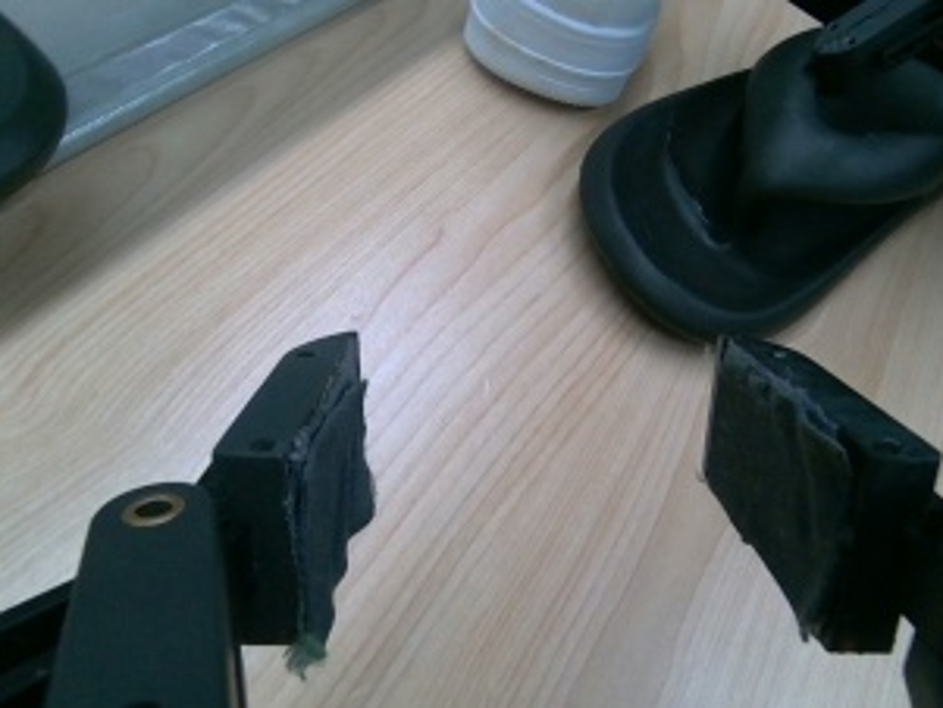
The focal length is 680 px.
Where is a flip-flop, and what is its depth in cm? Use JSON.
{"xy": [753, 180], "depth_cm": 26.4}
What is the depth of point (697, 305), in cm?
25.0
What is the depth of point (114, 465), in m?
0.180
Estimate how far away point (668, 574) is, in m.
0.210
